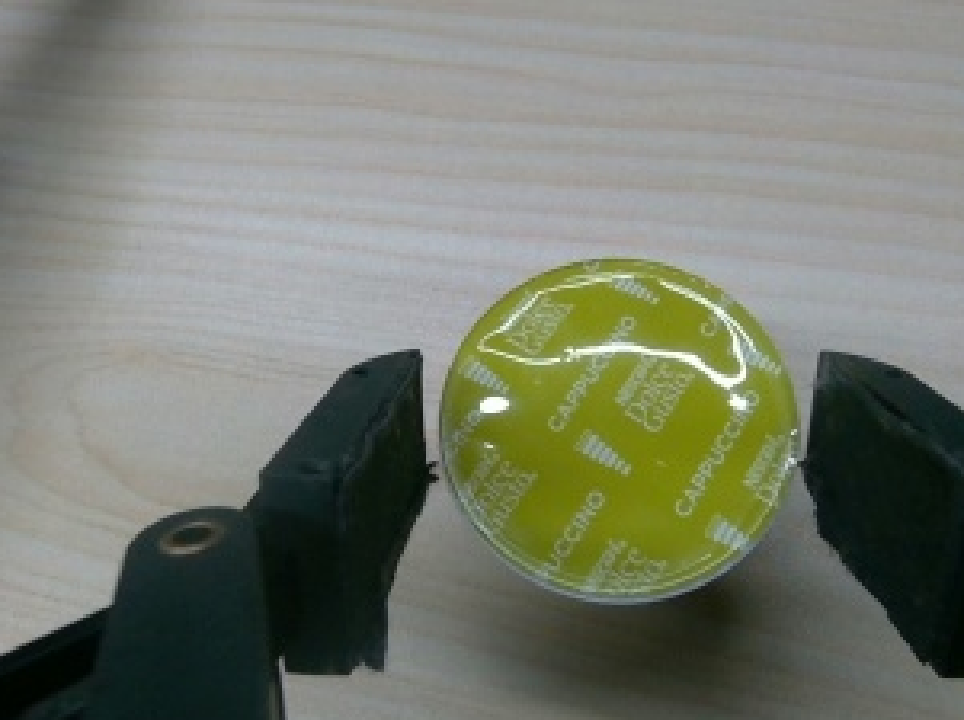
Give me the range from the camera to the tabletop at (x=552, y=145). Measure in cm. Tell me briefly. Maybe 16.9cm.
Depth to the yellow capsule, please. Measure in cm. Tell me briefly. Close to 8.4cm.
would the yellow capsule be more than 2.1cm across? Yes.
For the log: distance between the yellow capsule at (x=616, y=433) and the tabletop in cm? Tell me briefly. Approximately 10.4cm.
